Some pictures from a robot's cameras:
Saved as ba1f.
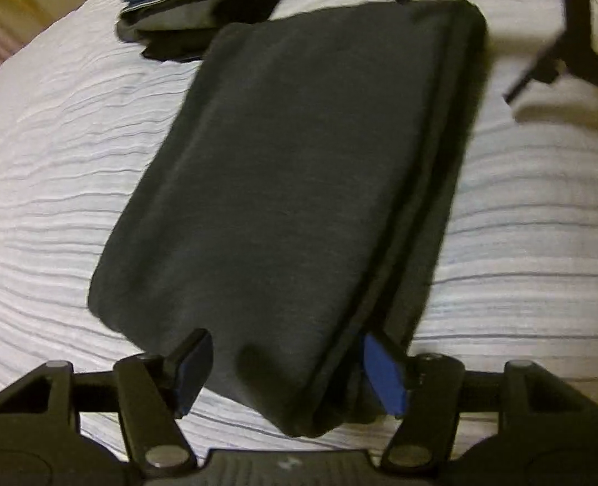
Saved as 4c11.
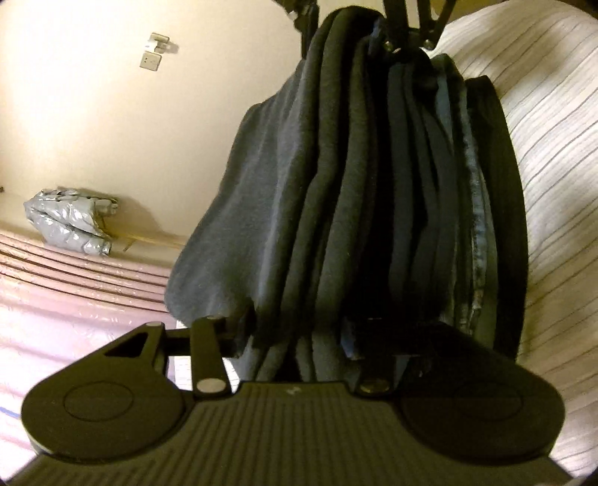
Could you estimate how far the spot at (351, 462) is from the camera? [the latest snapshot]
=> The depth is 4 cm.
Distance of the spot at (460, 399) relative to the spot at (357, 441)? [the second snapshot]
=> Estimated: 3 cm.
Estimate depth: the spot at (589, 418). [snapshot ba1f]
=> The depth is 6 cm.
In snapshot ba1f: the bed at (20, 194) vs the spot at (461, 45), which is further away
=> I think the bed at (20, 194).
